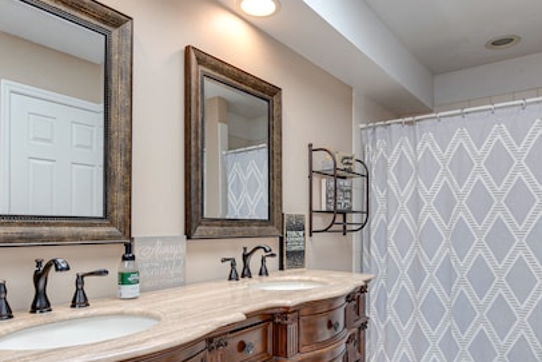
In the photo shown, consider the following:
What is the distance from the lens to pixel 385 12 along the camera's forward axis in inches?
102

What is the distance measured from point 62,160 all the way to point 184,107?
58 centimetres

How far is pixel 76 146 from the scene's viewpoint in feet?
4.37

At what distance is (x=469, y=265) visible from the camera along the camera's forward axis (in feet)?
8.05

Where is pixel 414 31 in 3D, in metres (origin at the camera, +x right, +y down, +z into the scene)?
(0.99, -1.02, 2.81)

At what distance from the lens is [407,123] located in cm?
279

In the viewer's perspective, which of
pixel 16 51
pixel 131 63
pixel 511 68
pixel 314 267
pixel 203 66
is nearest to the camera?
pixel 16 51

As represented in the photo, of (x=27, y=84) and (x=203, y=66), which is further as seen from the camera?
(x=203, y=66)

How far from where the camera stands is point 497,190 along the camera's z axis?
2.42 metres

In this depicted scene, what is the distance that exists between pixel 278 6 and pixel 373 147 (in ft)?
4.44

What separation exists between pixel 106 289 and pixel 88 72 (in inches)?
30.1

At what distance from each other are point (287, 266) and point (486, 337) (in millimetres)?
1363

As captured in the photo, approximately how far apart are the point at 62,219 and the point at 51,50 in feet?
1.84

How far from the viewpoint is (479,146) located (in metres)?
2.50

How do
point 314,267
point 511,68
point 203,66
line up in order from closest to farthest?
point 203,66 → point 314,267 → point 511,68

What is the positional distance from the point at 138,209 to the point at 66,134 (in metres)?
0.36

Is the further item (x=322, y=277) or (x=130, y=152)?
(x=322, y=277)

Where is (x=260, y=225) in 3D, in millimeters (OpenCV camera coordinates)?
(-55, 242, 2050)

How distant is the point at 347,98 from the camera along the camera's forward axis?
2.96m

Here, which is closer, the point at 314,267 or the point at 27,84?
the point at 27,84

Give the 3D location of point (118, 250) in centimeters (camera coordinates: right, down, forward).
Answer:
(-57, 26, 142)

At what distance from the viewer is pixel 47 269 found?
1.14 m

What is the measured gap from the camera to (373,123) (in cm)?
312
